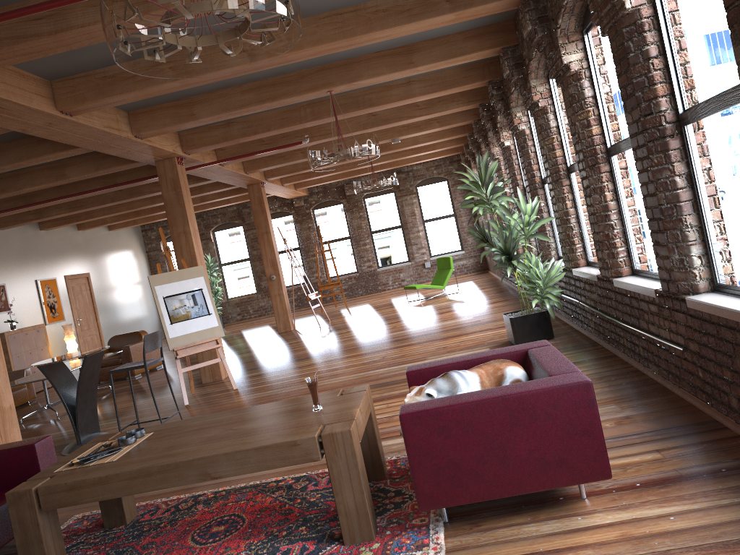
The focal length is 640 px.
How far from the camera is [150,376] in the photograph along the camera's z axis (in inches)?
420

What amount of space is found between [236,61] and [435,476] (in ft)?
7.02

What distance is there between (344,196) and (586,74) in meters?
12.8

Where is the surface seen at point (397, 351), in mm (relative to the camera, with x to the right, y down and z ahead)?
(347, 1293, 7983)

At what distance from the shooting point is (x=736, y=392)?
332 centimetres

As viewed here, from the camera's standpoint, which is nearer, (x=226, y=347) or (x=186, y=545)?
(x=186, y=545)

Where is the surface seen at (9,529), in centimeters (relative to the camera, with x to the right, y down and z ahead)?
(-204, 159, 362)

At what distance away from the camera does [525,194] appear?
9.54m

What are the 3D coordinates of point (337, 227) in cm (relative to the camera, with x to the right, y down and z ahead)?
(-90, -56, 1795)

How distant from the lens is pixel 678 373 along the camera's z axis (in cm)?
413

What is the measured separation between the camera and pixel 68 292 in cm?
1401

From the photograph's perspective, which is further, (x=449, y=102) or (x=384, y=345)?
(x=449, y=102)

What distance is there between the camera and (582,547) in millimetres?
2572

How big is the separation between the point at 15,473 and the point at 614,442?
362 cm

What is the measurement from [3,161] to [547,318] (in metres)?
6.31

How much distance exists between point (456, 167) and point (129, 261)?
9151mm

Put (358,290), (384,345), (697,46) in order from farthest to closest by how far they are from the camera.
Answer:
(358,290) → (384,345) → (697,46)

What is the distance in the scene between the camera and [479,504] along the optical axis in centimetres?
317

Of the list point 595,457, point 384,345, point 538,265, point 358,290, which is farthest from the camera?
point 358,290

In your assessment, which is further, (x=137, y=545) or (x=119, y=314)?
(x=119, y=314)

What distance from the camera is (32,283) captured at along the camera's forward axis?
506 inches

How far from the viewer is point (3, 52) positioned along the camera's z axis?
4.24 m

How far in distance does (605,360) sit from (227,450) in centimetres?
357
